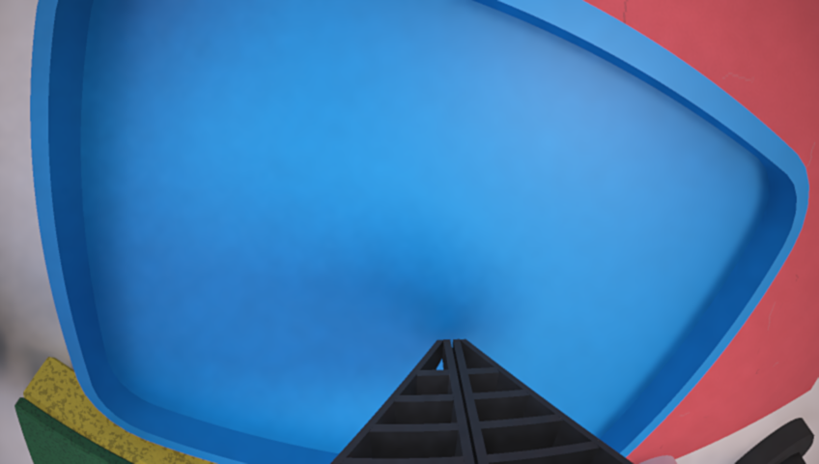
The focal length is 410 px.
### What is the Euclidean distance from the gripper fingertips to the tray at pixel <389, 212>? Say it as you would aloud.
Four centimetres.

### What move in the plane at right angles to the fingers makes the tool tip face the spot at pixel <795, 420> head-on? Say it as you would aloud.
Twenty-eight centimetres right, then thirteen centimetres down.

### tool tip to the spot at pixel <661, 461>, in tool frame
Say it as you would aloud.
Twelve centimetres right, then ten centimetres down, then one centimetre forward.

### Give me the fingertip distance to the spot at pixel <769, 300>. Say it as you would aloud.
Thirteen centimetres.

